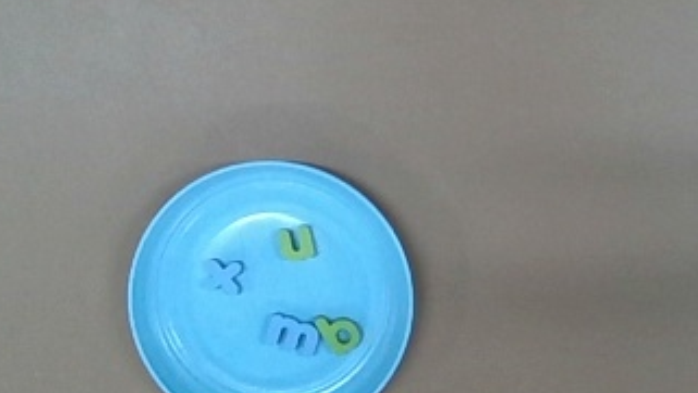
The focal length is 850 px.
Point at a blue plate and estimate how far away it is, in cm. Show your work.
Pixel: (185, 331)
Edge pixels: (129, 300), (416, 300)
Size in the image = 416 - 129 = 287 px
True size ~ 20.2 cm
Depth = focal length * true size / size in the image = 850 * 20.2 / 287 = 59.8 cm
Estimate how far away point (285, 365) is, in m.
0.615
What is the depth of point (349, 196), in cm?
58.6
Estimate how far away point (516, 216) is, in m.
0.611
